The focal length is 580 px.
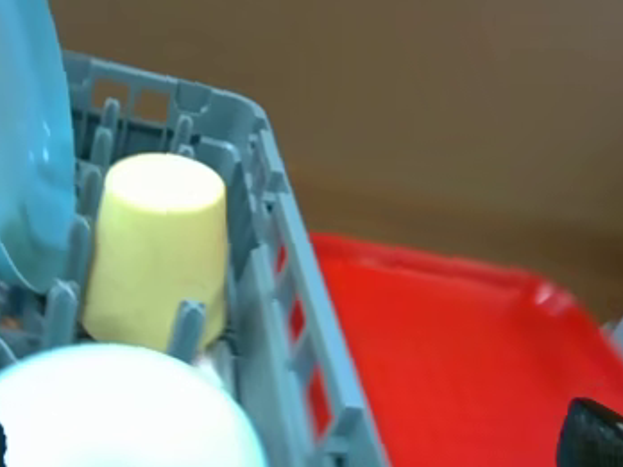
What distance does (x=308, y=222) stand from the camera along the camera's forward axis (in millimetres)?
539

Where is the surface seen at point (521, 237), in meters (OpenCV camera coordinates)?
(0.238, 0.004, 0.674)

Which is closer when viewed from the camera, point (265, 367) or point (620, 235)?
point (265, 367)

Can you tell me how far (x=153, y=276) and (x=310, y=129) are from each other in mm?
397

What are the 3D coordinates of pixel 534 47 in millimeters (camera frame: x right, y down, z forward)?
(238, -200, 629)

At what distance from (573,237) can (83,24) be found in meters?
0.606

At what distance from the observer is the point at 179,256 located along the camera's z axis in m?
0.265

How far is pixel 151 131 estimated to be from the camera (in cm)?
46.9

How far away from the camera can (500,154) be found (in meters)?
0.698

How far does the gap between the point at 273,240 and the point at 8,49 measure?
185 millimetres

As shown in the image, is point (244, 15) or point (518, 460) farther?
point (244, 15)

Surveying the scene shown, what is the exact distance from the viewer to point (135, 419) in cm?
18.2

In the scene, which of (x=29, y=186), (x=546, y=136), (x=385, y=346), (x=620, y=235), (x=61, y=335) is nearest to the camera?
(x=61, y=335)

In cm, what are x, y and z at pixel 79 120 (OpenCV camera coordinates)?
(-18.5, -9.0, 45.2)

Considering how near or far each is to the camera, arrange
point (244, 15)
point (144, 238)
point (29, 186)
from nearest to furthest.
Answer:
point (144, 238) → point (29, 186) → point (244, 15)

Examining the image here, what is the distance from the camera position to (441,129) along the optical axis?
66.3 centimetres

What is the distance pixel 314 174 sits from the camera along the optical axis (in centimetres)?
63.5

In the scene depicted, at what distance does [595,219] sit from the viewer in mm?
782

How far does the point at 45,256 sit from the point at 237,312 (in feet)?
0.387

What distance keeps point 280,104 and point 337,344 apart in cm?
41.4

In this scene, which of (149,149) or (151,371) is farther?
(149,149)

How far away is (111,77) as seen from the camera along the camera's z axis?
44.0 cm

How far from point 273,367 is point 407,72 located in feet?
1.398
